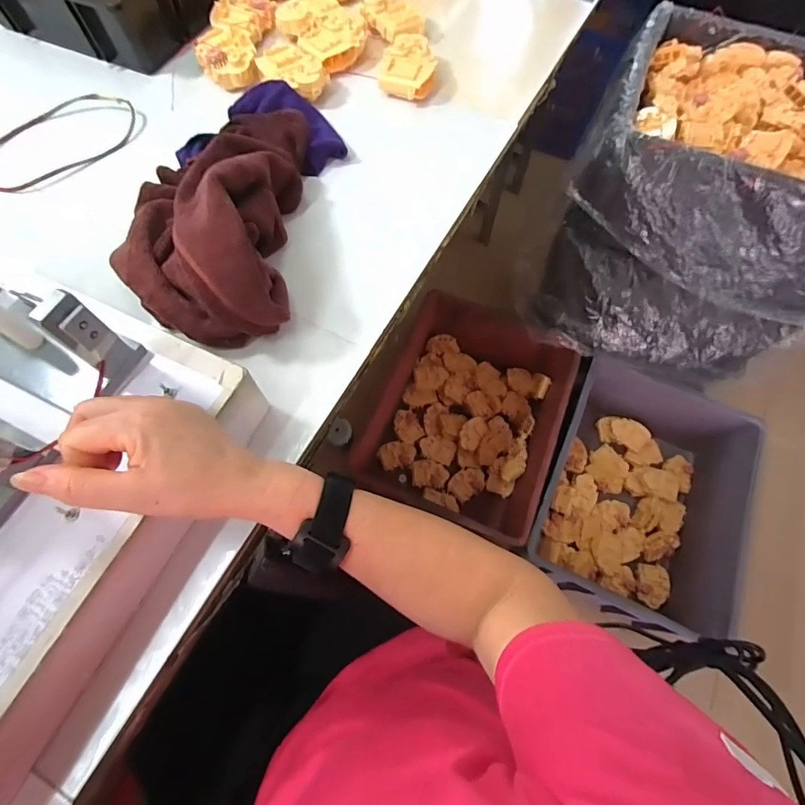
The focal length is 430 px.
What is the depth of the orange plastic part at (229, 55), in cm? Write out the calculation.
Edges: (227, 26), (227, 91)
Physical span ≈ 8.6 cm
Apparent span = 91 − 26 = 65 px
Distance = focal length × physical span ÷ apparent span = 430 × 8.6 ÷ 65 = 56.9 cm
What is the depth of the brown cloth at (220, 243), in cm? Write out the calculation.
Edges: (238, 117), (238, 348)
Physical span ≈ 22.9 cm
Apparent span = 348 − 117 = 231 px
Distance = focal length × physical span ÷ apparent span = 430 × 22.9 ÷ 231 = 42.6 cm
